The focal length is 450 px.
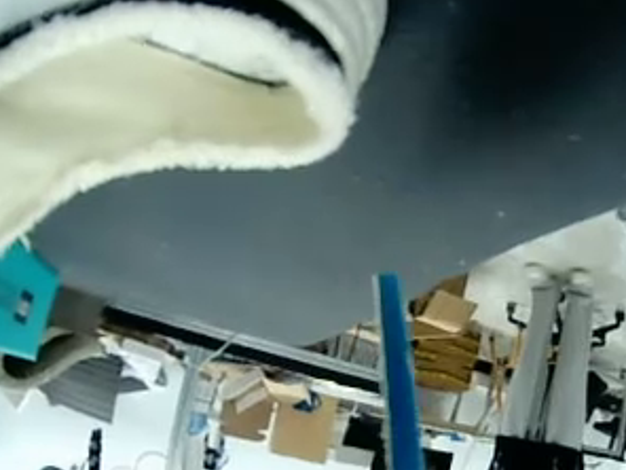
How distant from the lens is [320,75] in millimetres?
105

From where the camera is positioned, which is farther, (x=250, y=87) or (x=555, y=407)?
(x=555, y=407)

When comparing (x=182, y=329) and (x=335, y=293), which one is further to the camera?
(x=182, y=329)

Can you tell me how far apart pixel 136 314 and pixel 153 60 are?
1.376m

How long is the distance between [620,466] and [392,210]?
165.73 inches

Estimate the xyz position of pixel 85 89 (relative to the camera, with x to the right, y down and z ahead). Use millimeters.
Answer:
(-84, -58, 142)

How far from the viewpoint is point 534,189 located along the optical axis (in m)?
0.184

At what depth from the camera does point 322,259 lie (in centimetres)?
34.2

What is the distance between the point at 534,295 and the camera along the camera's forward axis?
1903mm

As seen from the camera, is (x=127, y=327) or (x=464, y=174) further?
(x=127, y=327)

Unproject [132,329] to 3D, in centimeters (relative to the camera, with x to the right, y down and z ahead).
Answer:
(-60.7, 27.0, 136.6)

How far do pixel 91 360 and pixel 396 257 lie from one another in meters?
3.135

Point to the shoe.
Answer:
(66, 49)

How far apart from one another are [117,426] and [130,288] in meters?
2.910

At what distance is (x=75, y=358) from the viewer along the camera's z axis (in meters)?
2.077

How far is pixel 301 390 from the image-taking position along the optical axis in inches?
61.90

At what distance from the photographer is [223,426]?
178.8 centimetres

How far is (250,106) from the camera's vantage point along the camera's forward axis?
0.490 feet
